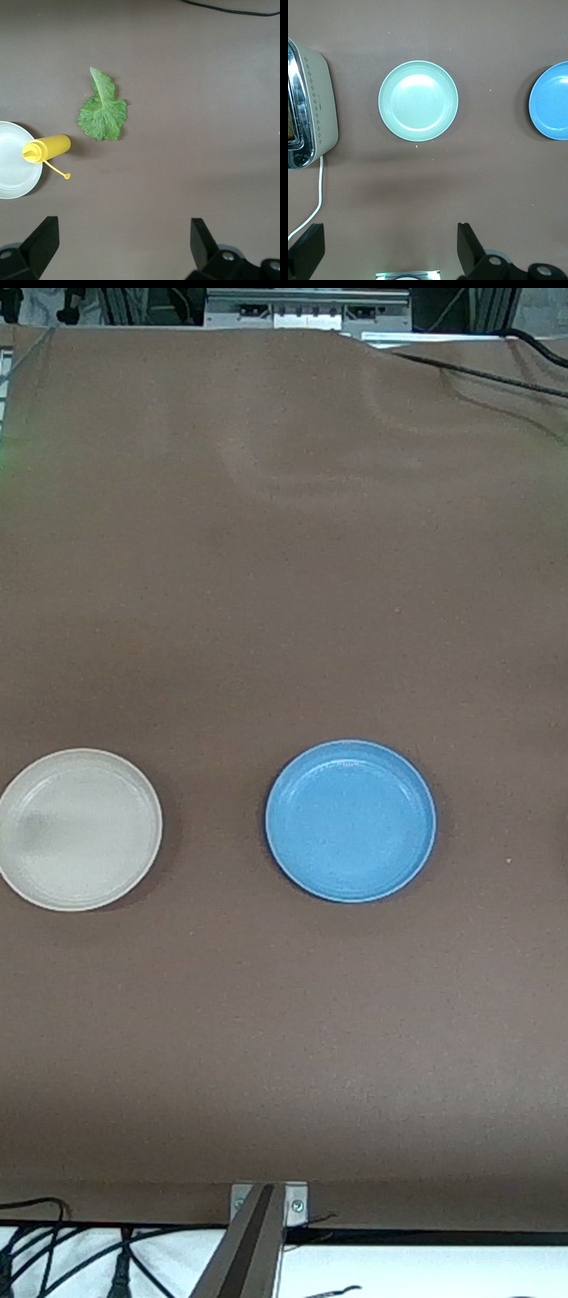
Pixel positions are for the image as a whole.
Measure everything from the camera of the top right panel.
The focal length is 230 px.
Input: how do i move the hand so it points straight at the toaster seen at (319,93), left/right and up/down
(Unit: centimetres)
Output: left by 16.9, up by 13.6
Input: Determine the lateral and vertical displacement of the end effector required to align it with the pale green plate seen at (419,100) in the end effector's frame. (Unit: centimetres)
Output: right by 4.3, up by 13.2
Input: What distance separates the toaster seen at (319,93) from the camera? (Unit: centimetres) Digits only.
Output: 46.7
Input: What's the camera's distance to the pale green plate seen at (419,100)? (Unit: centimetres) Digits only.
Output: 57.7
